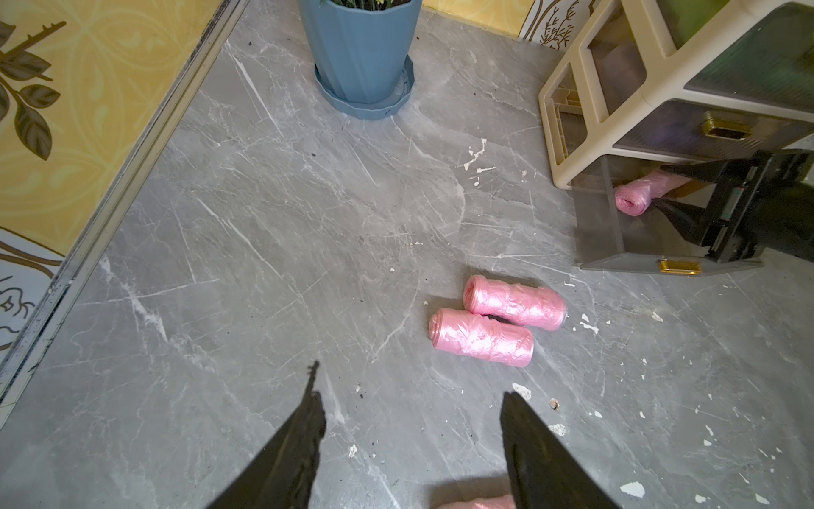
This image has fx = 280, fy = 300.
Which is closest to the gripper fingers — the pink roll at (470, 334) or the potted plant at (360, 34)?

the pink roll

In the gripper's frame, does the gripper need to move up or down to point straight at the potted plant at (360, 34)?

up

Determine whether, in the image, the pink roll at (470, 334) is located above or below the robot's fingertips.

above

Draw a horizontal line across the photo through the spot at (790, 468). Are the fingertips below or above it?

above

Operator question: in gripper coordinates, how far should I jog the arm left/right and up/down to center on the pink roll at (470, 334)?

59 mm to the right, then 106 mm down

